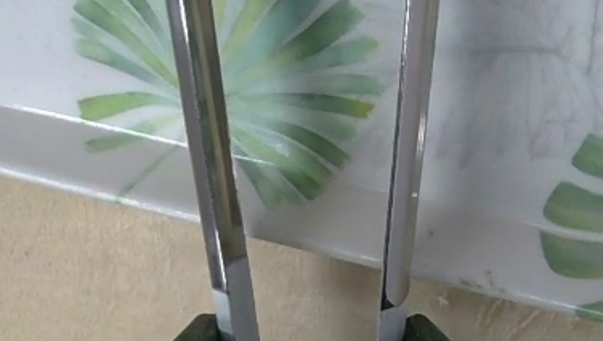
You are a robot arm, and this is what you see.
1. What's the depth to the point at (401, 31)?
5.7 in
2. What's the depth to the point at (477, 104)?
5.7 in
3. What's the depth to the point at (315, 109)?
6.1 in
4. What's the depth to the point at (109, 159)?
6.5 in
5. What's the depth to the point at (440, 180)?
6.0 in
